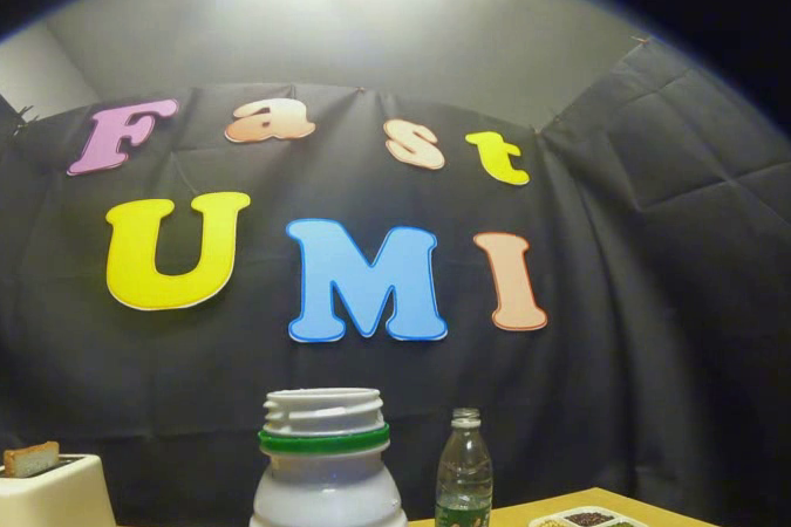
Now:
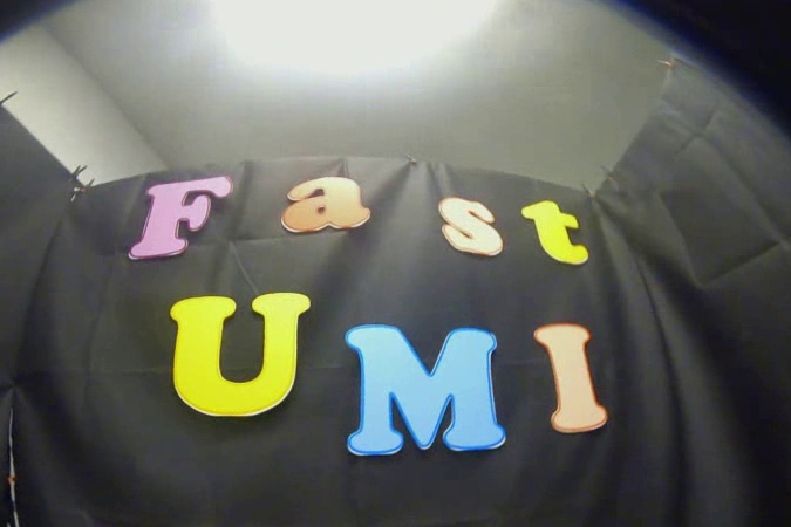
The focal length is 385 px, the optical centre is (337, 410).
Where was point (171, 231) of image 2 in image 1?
[112, 147]
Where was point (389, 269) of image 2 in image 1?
[332, 174]
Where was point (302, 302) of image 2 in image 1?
[243, 200]
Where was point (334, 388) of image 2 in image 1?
[274, 278]
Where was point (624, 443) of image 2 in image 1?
[565, 346]
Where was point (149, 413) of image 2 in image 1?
[79, 317]
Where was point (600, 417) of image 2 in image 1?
[540, 319]
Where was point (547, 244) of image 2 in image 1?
[489, 165]
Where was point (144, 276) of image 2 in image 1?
[81, 190]
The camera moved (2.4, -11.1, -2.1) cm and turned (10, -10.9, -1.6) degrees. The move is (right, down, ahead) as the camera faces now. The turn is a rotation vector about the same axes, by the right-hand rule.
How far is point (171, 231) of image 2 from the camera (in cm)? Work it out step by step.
In image 1: (112, 147)
Lens distortion: too large to triangulate
Depth by eye: about 81.3 cm
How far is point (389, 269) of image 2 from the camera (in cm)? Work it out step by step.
In image 1: (332, 174)
Lens distortion: too large to triangulate
Depth by eye: about 80.5 cm
